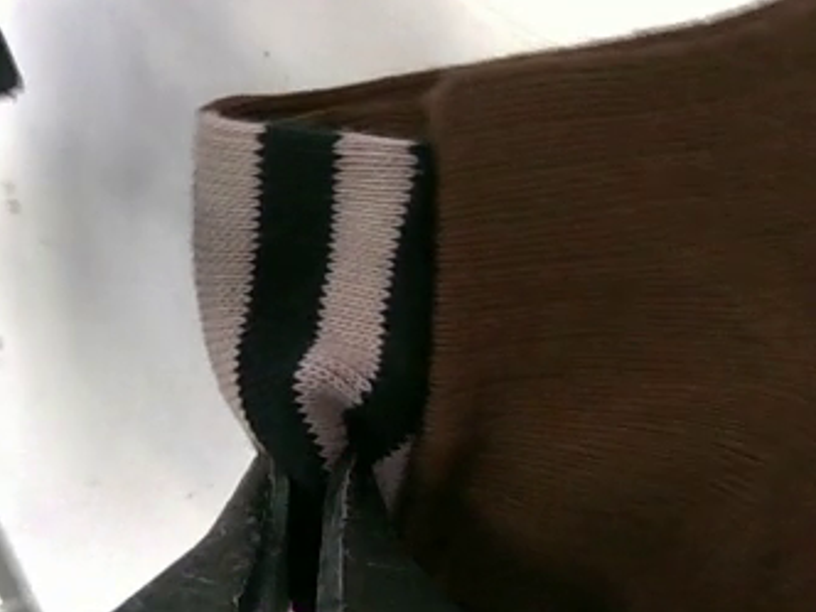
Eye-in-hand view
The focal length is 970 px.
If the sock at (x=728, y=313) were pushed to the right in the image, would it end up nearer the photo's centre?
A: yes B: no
B
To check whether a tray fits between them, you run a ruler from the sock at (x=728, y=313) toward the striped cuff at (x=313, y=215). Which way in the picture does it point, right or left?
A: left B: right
A
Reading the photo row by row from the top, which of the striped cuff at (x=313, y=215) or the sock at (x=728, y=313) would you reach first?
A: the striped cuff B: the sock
A
